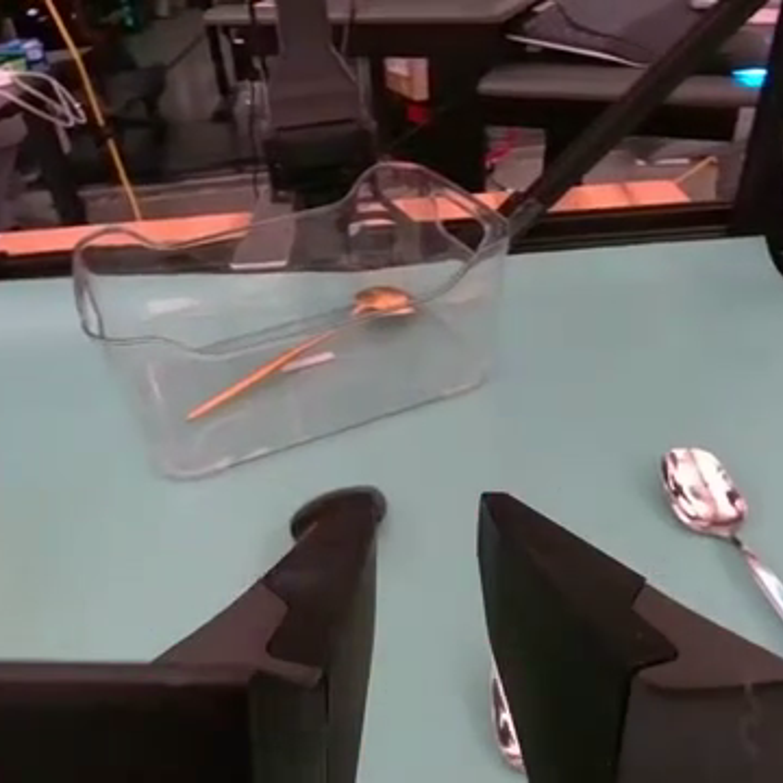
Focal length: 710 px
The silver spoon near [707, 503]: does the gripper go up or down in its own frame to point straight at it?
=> Down.
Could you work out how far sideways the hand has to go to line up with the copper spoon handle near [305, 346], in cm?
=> Left by 4 cm.
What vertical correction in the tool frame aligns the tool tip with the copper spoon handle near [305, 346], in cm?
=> Down by 5 cm.
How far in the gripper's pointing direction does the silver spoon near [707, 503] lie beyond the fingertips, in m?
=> 0.22 m.
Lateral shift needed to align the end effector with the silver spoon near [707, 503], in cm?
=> Right by 17 cm.
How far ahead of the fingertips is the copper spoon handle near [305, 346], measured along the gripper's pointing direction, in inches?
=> 11 in.
